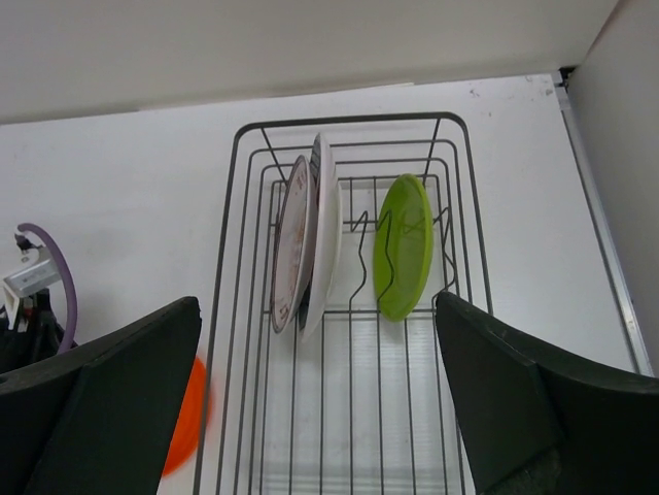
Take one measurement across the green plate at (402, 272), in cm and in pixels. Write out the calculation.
Actual size ≈ 14.2 cm
Edge pixels: (397, 321), (409, 174)
Size in the image = √((409 - 397)² + (321 - 174)²) = 147 px
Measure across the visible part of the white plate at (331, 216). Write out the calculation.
Actual size ≈ 14.8 cm
Edge pixels: (318, 325), (329, 147)
Size in the image = √((329 - 318)² + (325 - 147)²) = 178 px
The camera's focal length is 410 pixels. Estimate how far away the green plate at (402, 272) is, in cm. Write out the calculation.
Depth = focal length · actual size / size in the image = 410 · 14.2 / 147 = 39.6 cm
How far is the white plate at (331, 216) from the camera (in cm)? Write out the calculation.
Depth = focal length · actual size / size in the image = 410 · 14.8 / 178 = 34.1 cm
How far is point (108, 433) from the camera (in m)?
0.088
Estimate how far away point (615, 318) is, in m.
0.440
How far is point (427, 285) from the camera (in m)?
0.472
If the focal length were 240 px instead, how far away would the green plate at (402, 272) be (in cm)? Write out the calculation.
Depth = focal length · actual size / size in the image = 240 · 14.2 / 147 = 23.2 cm
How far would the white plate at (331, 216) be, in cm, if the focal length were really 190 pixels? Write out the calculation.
Depth = focal length · actual size / size in the image = 190 · 14.8 / 178 = 15.8 cm
